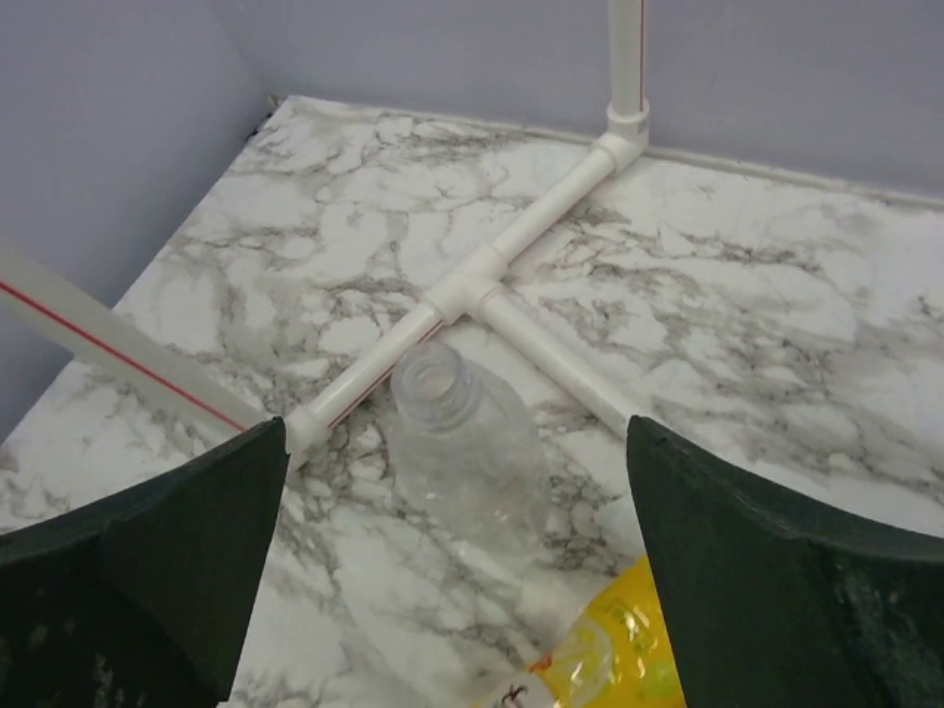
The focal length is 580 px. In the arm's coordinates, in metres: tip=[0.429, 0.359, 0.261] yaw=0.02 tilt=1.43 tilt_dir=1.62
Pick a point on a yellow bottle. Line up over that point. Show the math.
Yellow bottle: at (611, 663)
Going straight down, the gripper lands at: (557, 595)
Error right in the image ≈ 0.029 m
Error up in the image ≈ -0.043 m
Image right, in the arm's axes = (cos(yaw), sin(yaw)) = (cos(0.02), sin(0.02)) = (1.000, 0.020)
Image up, in the arm's axes = (-sin(yaw), cos(yaw)) = (-0.020, 1.000)
Move = error right × image right + error up × image up = 0.029 × (1.000, 0.020) + (-0.043) × (-0.020, 1.000) = (0.030, -0.042) m
Target = tip + move = (0.429, 0.359) + (0.030, -0.042) = (0.459, 0.317) m
Distance to move = √(0.030² + (-0.042)²) = 0.052 m
Lined up before moving (within 0.02 m)? 0.052 ≥ 0.02, so no
